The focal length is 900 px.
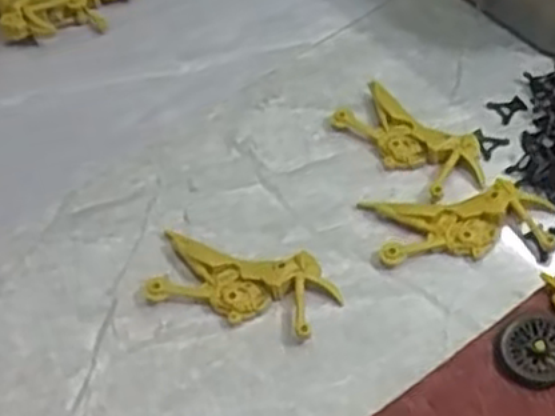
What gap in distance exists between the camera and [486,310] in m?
0.458

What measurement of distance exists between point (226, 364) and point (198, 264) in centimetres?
6.2

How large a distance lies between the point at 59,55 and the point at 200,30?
0.103 metres

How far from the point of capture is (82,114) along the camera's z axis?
602 millimetres

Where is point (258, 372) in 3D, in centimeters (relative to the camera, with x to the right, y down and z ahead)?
(-1.0, 8.2, 45.2)

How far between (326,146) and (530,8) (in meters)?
0.162

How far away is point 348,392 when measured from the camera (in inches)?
17.30

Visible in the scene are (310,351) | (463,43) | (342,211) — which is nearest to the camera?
(310,351)

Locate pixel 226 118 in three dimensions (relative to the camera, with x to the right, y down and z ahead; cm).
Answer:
(-3.2, -5.7, 57.8)

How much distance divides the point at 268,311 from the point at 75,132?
0.196 m

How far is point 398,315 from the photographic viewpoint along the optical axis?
466 millimetres

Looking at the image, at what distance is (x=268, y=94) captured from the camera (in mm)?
587

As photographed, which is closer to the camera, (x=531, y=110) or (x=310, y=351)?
(x=310, y=351)

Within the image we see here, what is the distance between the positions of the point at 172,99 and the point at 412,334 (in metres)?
0.235

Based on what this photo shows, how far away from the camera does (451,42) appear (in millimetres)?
604

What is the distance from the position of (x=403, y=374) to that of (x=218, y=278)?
0.366 ft

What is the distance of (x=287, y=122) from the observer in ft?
1.864

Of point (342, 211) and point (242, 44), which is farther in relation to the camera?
point (242, 44)

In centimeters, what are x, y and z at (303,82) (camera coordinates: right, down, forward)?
(1.7, -8.2, 59.1)

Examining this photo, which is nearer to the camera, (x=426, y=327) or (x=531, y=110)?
(x=426, y=327)

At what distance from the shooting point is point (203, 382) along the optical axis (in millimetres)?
452

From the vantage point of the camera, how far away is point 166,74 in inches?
24.11

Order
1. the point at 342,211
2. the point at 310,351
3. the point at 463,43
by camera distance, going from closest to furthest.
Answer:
the point at 310,351 < the point at 342,211 < the point at 463,43
